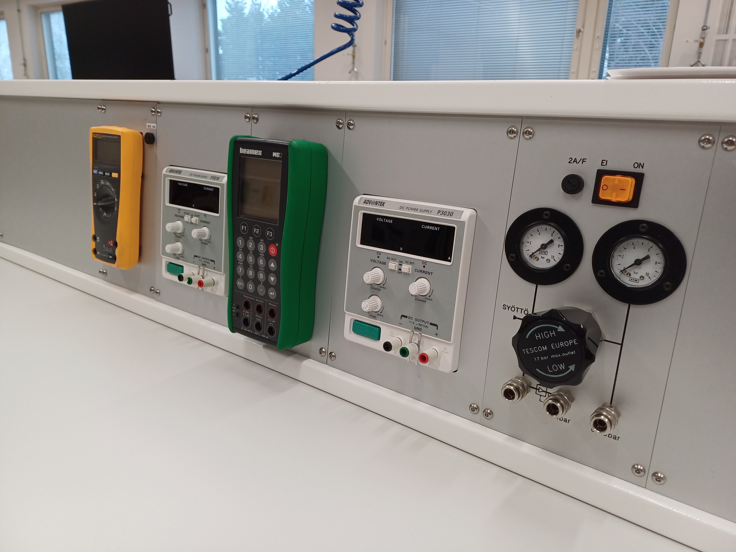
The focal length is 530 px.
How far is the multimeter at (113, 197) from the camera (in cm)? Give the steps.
Endpoints: (116, 126), (116, 267)
Real span ≈ 19.6 cm
Apparent span = 267 - 126 = 141 px
Depth = focal length × real span / apparent span = 530 × 19.6 / 141 = 73.7 cm
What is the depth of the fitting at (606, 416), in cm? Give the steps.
Endpoints: (610, 404), (593, 431)
Real span ≈ 2.4 cm
Apparent span = √((610 - 593)² + (431 - 404)²) = 32 px
Depth = focal length × real span / apparent span = 530 × 2.4 / 32 = 39.8 cm
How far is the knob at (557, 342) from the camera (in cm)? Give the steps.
Endpoints: (512, 339), (602, 339)
Real span ≈ 7.1 cm
Apparent span = 602 - 512 = 90 px
Depth = focal length × real span / apparent span = 530 × 7.1 / 90 = 41.8 cm
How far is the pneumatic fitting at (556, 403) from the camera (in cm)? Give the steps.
Endpoints: (569, 391), (549, 415)
Real span ≈ 2.5 cm
Apparent span = √((569 - 549)² + (415 - 391)²) = 31 px
Depth = focal length × real span / apparent span = 530 × 2.5 / 31 = 42.7 cm
